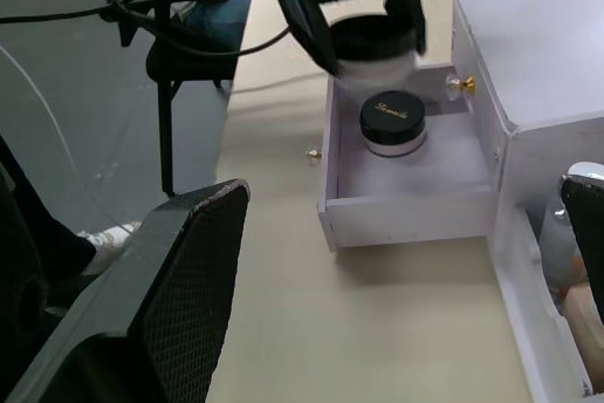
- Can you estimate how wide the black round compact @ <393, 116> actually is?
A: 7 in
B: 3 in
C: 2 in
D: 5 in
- C: 2 in
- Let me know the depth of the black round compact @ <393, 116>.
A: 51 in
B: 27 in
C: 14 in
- C: 14 in
